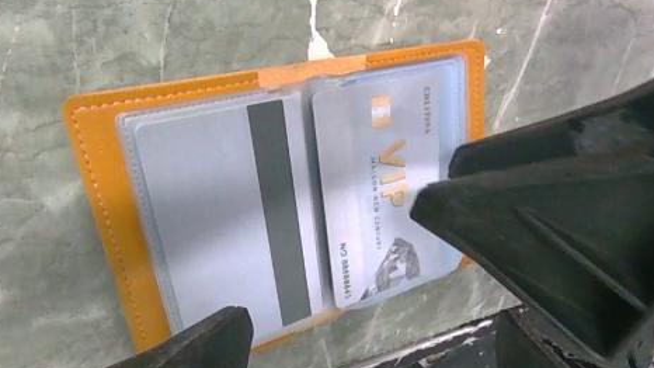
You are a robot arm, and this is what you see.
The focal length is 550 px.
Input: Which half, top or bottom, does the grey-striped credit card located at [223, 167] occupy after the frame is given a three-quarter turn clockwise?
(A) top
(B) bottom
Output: B
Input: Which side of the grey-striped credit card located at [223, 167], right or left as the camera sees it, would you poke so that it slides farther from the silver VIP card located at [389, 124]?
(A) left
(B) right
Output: B
